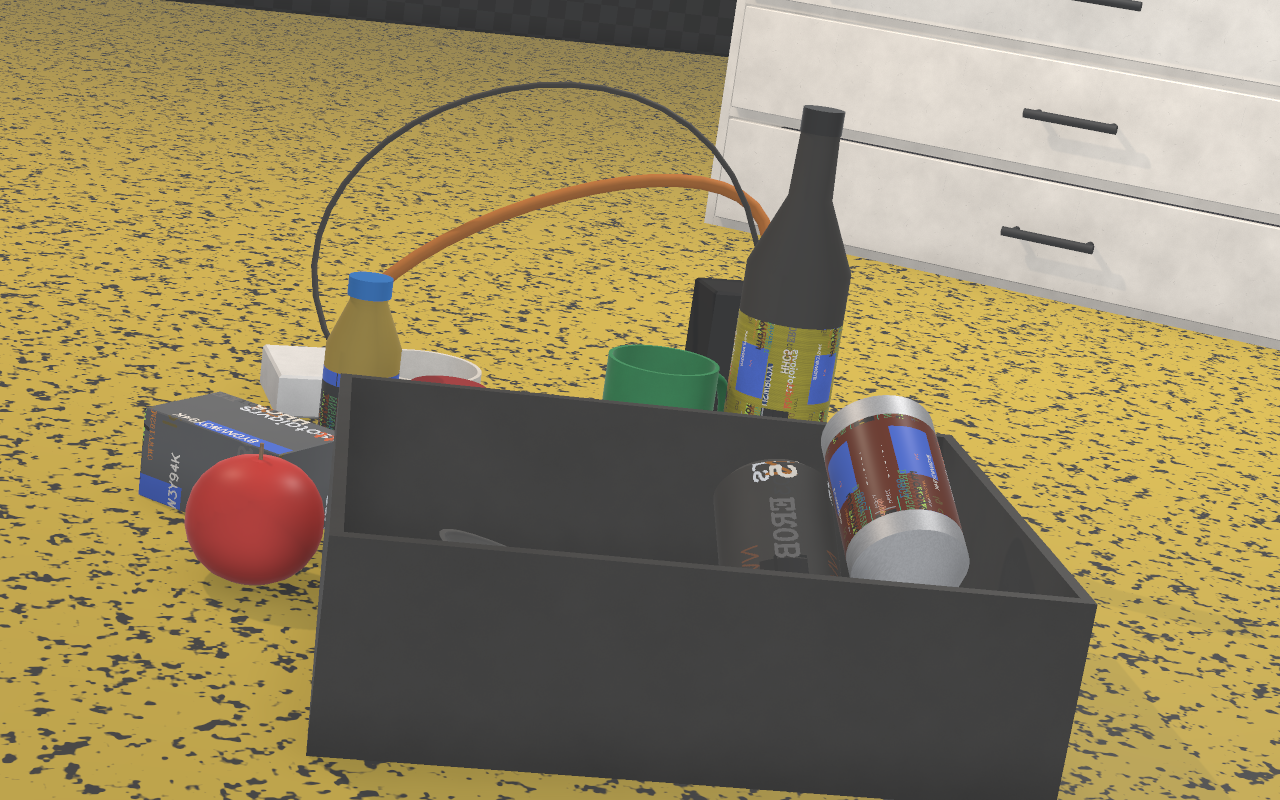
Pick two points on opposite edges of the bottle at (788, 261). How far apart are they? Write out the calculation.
True size ~ 7.2 cm
Edge pixels: (749, 255), (850, 271)
Apparent size = sqrt((850 - 749)**2 + (271 - 255)**2) = 102 px
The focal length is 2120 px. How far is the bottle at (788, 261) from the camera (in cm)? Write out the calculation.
Distance from the camera = focal length * true size / apparent size = 2120 * 7.2 / 102 = 149.6 cm
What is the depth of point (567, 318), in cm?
208.0
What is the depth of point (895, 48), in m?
2.519
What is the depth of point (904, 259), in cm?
257.6
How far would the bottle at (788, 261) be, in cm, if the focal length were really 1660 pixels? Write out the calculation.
Distance from the camera = focal length * true size / apparent size = 1660 * 7.2 / 102 = 117.2 cm
